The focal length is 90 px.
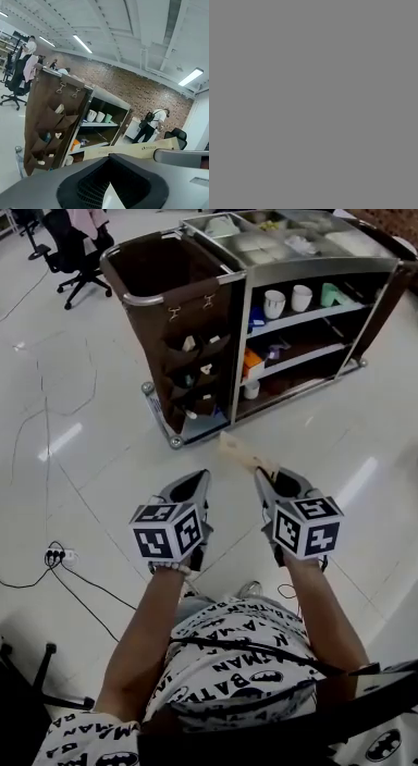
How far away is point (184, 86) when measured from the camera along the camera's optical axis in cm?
273.9

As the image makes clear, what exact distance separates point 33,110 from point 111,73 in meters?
3.532

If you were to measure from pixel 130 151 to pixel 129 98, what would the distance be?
10.853 ft

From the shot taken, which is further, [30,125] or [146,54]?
[146,54]

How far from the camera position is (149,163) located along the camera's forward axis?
0.235 feet

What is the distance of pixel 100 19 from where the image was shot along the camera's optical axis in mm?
1833

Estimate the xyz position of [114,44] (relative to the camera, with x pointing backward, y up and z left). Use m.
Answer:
(-2.737, 1.984, -0.323)

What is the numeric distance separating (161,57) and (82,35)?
2995 mm

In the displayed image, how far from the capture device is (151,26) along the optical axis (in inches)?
48.23

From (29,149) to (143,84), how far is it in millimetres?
3563

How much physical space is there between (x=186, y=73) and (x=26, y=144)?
3.706 metres

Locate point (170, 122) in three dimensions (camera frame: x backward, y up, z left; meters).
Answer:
(-2.894, -0.637, -2.384)

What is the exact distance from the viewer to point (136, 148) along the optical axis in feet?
0.542

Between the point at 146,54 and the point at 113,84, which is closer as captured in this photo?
the point at 146,54

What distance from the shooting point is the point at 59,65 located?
4395 mm

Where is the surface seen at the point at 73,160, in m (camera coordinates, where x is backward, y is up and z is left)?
(-0.920, -0.638, 0.353)

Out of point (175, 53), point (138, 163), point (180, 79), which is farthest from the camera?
point (180, 79)

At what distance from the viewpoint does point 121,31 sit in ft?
6.981

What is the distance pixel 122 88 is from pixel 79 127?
3041mm

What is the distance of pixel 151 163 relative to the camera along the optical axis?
70mm

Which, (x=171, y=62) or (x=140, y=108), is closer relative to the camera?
(x=171, y=62)

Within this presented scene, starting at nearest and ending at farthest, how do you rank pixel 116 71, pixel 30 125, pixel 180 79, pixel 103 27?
pixel 30 125
pixel 103 27
pixel 180 79
pixel 116 71

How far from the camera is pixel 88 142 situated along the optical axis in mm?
974
